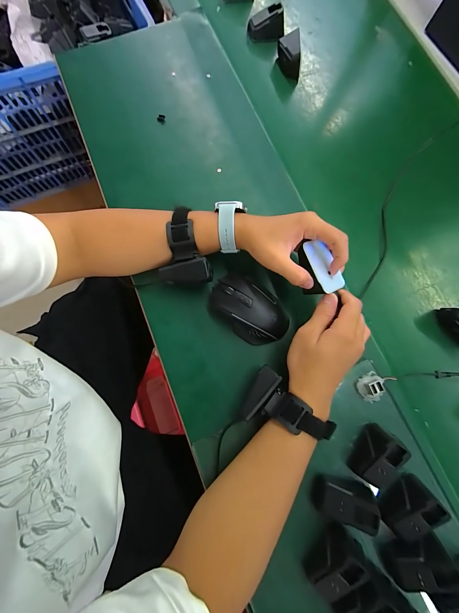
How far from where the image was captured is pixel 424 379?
0.374m

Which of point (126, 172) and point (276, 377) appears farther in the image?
point (126, 172)

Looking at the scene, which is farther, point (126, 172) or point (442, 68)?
point (442, 68)

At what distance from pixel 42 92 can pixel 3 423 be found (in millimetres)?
672

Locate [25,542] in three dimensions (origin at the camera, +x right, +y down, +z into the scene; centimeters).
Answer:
(-17.7, 20.5, 22.4)

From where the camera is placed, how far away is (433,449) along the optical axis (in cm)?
35.6

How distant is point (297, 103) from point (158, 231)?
39.8 cm

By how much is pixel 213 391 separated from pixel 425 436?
299mm

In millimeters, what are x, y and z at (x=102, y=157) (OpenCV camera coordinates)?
(-217, -254, 438)

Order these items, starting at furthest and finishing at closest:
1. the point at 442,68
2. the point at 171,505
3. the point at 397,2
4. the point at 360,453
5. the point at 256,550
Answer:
the point at 397,2
the point at 442,68
the point at 171,505
the point at 360,453
the point at 256,550

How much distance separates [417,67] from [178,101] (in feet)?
1.626

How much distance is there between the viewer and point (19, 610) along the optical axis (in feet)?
0.588

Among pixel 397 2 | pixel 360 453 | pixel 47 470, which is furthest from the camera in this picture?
pixel 397 2

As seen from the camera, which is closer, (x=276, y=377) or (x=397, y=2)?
(x=276, y=377)

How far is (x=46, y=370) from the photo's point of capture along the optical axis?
31.0cm

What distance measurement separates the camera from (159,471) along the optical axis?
18.51 inches

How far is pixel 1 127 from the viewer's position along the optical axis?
1.913ft

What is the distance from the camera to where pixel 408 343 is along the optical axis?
385 millimetres

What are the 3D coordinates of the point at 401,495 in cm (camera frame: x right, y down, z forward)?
(20.9, 22.9, 31.3)

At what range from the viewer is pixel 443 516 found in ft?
0.927

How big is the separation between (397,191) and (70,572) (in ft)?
2.129

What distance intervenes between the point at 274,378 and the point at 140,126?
0.472 meters

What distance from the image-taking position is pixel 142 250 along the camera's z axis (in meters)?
0.343
